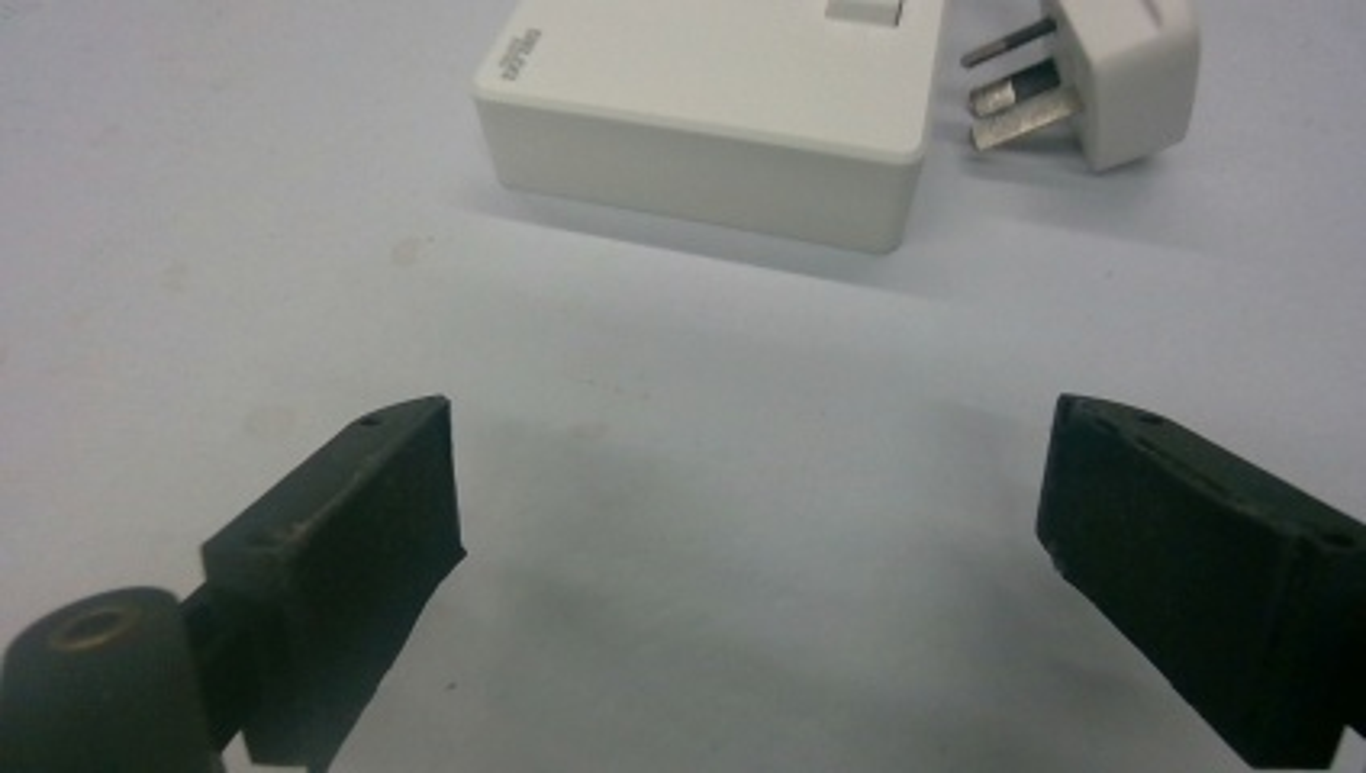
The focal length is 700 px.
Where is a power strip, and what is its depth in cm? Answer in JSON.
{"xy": [713, 111], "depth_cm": 12.6}
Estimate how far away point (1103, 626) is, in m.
0.103
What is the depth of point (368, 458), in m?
0.074
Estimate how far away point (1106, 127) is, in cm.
13.0
